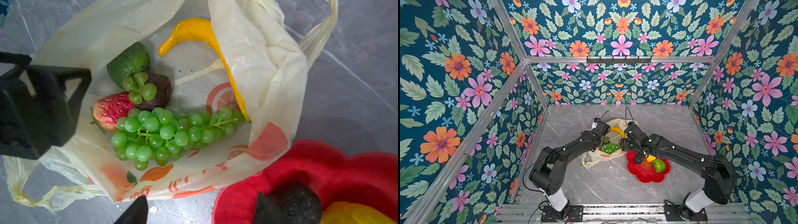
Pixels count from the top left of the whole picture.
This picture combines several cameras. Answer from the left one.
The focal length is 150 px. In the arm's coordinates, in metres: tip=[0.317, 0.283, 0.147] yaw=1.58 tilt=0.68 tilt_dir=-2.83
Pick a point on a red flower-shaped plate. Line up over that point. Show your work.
Red flower-shaped plate: pixel (326, 164)
Where the gripper would land: (211, 183)
Offset right in the image ~ 0.120 m
Offset up in the image ~ 0.013 m
Image right, in the arm's axes = (cos(yaw), sin(yaw)) = (cos(1.58), sin(1.58)) = (-0.009, 1.000)
Image up, in the arm's axes = (-sin(yaw), cos(yaw)) = (-1.000, -0.009)
Move = offset right * image right + offset up * image up = 0.120 * (-0.009, 1.000) + 0.013 * (-1.000, -0.009) = (-0.014, 0.120) m
New position = tip + move = (0.317, 0.283) + (-0.014, 0.120) = (0.303, 0.403) m
Distance to move = sqrt((-0.014)**2 + 0.120**2) = 0.121 m
Lined up already (within 0.02 m)? 0.121 >= 0.02, so no
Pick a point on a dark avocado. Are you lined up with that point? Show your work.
Dark avocado: pixel (300, 199)
Where the gripper would land: (211, 183)
Offset right in the image ~ 0.086 m
Offset up in the image ~ -0.020 m
Image right, in the arm's axes = (cos(yaw), sin(yaw)) = (cos(1.58), sin(1.58)) = (-0.009, 1.000)
Image up, in the arm's axes = (-sin(yaw), cos(yaw)) = (-1.000, -0.009)
Move = offset right * image right + offset up * image up = 0.086 * (-0.009, 1.000) + (-0.020) * (-1.000, -0.009) = (0.019, 0.086) m
New position = tip + move = (0.317, 0.283) + (0.019, 0.086) = (0.336, 0.369) m
Distance to move = sqrt(0.019**2 + 0.086**2) = 0.088 m
Lined up (within 0.02 m)? 0.088 >= 0.02, so no
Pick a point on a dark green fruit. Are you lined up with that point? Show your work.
Dark green fruit: pixel (130, 61)
Where the gripper would land: (211, 183)
Offset right in the image ~ -0.124 m
Offset up in the image ~ 0.148 m
Image right, in the arm's axes = (cos(yaw), sin(yaw)) = (cos(1.58), sin(1.58)) = (-0.009, 1.000)
Image up, in the arm's axes = (-sin(yaw), cos(yaw)) = (-1.000, -0.009)
Move = offset right * image right + offset up * image up = -0.124 * (-0.009, 1.000) + 0.148 * (-1.000, -0.009) = (-0.147, -0.125) m
New position = tip + move = (0.317, 0.283) + (-0.147, -0.125) = (0.170, 0.158) m
Distance to move = sqrt((-0.147)**2 + (-0.125)**2) = 0.193 m
Lined up (within 0.02 m)? 0.193 >= 0.02, so no
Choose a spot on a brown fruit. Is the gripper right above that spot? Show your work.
Brown fruit: pixel (161, 92)
Where the gripper would land: (211, 183)
Offset right in the image ~ -0.076 m
Offset up in the image ~ 0.103 m
Image right, in the arm's axes = (cos(yaw), sin(yaw)) = (cos(1.58), sin(1.58)) = (-0.009, 1.000)
Image up, in the arm's axes = (-sin(yaw), cos(yaw)) = (-1.000, -0.009)
Move = offset right * image right + offset up * image up = -0.076 * (-0.009, 1.000) + 0.103 * (-1.000, -0.009) = (-0.102, -0.077) m
New position = tip + move = (0.317, 0.283) + (-0.102, -0.077) = (0.215, 0.206) m
Distance to move = sqrt((-0.102)**2 + (-0.077)**2) = 0.128 m
Lined up (within 0.02 m)? 0.128 >= 0.02, so no
